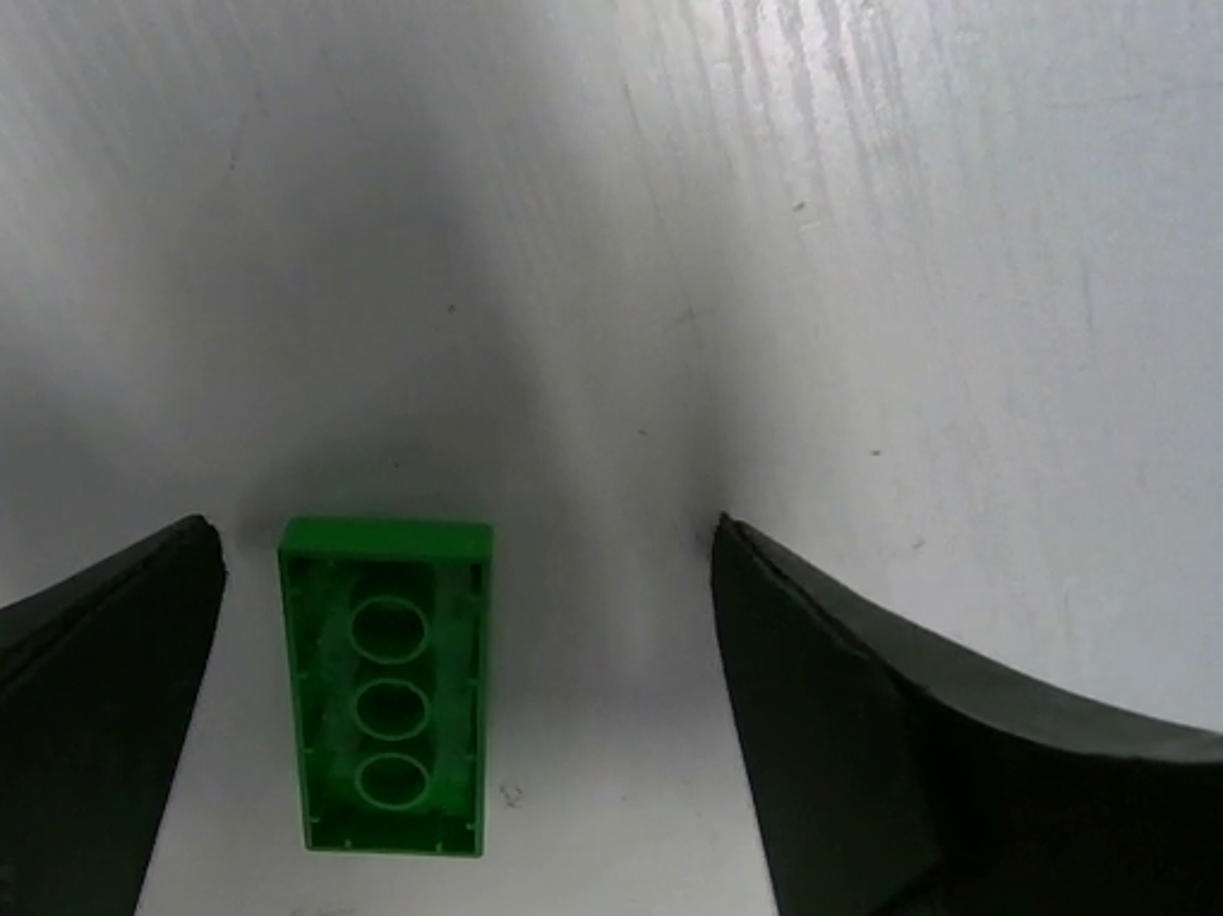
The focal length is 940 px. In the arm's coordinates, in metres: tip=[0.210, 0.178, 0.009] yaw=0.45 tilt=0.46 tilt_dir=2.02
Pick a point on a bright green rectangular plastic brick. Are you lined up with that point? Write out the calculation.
Bright green rectangular plastic brick: at (387, 687)
Going straight down, the gripper lands at: (464, 537)
Offset right in the picture ≈ -0.014 m
Offset up in the picture ≈ -0.026 m
Picture right, in the arm's axes = (cos(yaw), sin(yaw)) = (cos(0.45), sin(0.45)) = (0.900, 0.435)
Picture up, in the arm's axes = (-sin(yaw), cos(yaw)) = (-0.435, 0.900)
Move = offset right × picture right + offset up × picture up = -0.014 × (0.900, 0.435) + (-0.026) × (-0.435, 0.900) = (-0.001, -0.029) m
Target = tip + move = (0.210, 0.178) + (-0.001, -0.029) = (0.209, 0.149) m
Length of the move = √((-0.001)² + (-0.029)²) = 0.029 m
Lined up (within 0.02 m)? 0.029 ≥ 0.02, so no
